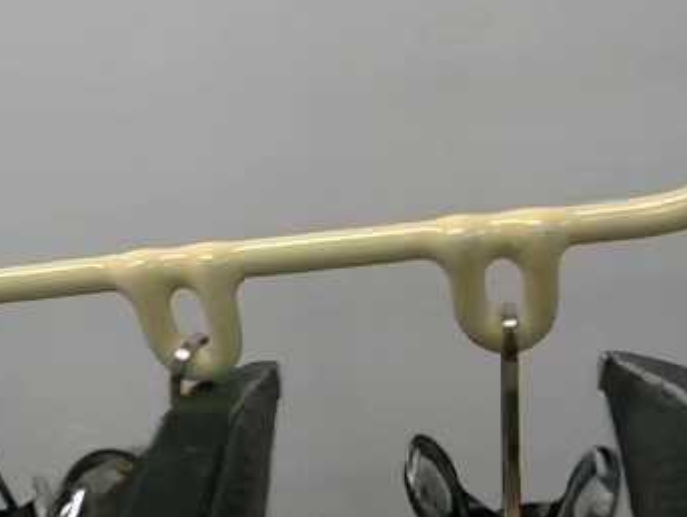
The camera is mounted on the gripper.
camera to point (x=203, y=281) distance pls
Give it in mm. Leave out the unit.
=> 126
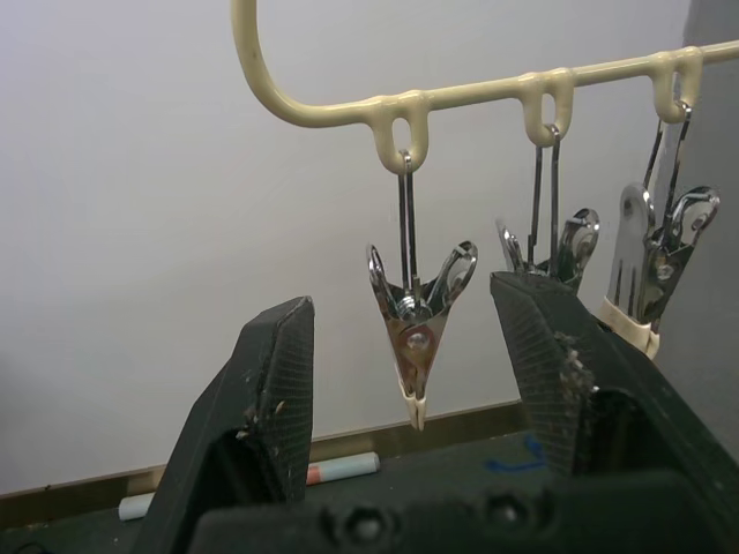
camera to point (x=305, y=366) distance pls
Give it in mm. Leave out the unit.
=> 94
